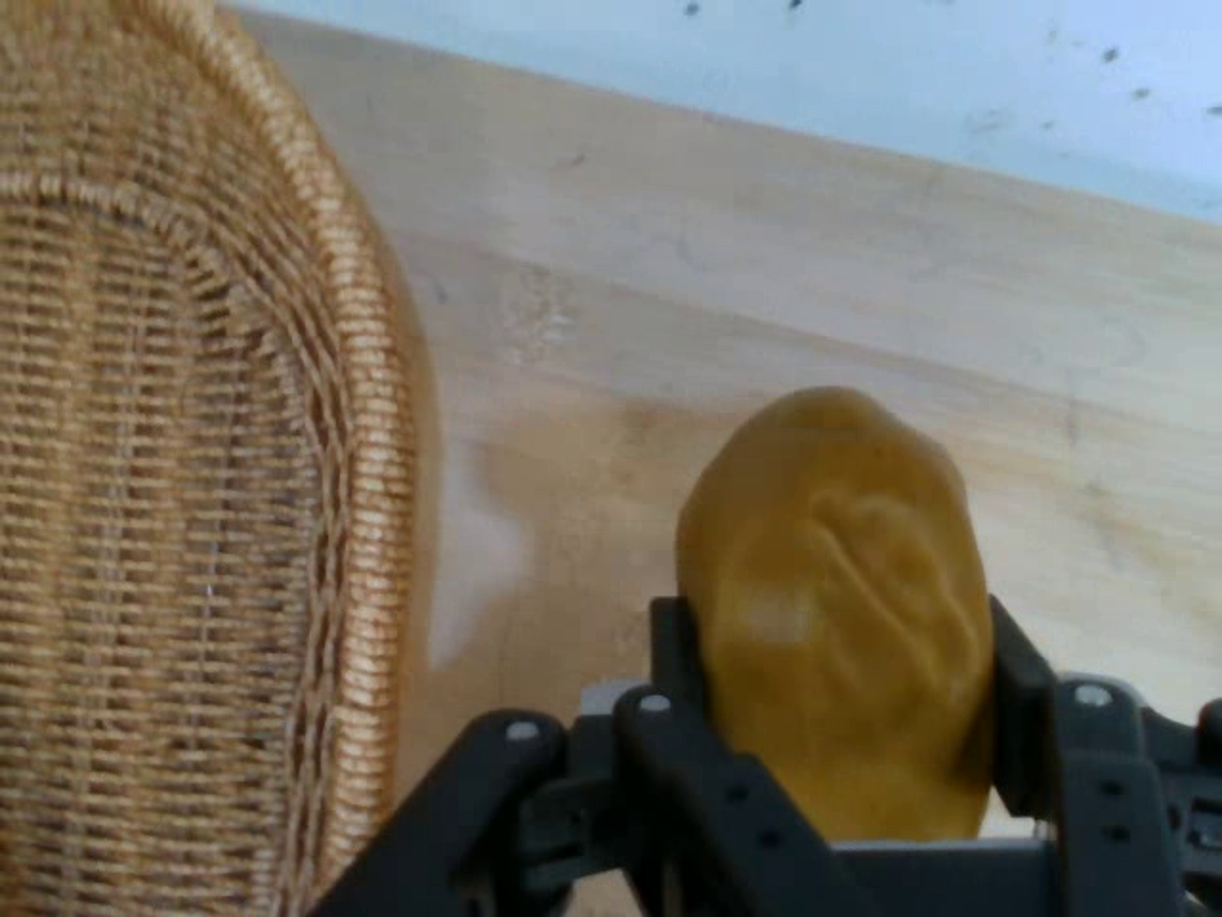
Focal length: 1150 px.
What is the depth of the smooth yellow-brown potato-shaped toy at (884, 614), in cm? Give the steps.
Actual span: about 4.0 cm
Endpoints: (694, 614), (990, 614)
Span in pixels = 990 - 694 = 296 px
Distance from the camera = focal length * actual span / span in pixels = 1150 * 4.0 / 296 = 15.5 cm
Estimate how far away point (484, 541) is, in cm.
27.7
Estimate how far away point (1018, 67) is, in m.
0.28
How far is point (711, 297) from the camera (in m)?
0.27
